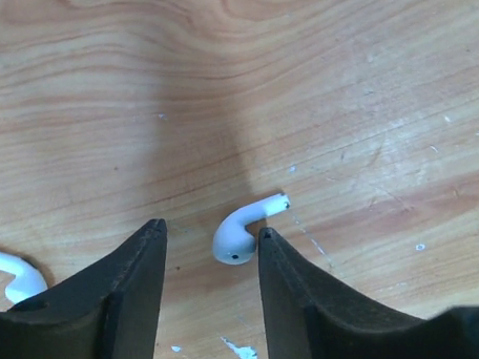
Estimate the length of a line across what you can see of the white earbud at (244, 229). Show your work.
Real span ≈ 3.0 cm
Opposite edges: (221, 261), (268, 198)
Span in the image = √((268 − 221)² + (261 − 198)²) = 79 px
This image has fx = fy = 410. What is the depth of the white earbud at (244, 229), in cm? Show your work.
Depth = focal length × real span ÷ span in the image = 410 × 3.0 ÷ 79 = 15.6 cm
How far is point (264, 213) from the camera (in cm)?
14.9
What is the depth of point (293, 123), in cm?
13.9
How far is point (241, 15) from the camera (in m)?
0.130
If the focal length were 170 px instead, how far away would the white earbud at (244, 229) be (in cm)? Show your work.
Depth = focal length × real span ÷ span in the image = 170 × 3.0 ÷ 79 = 6.5 cm
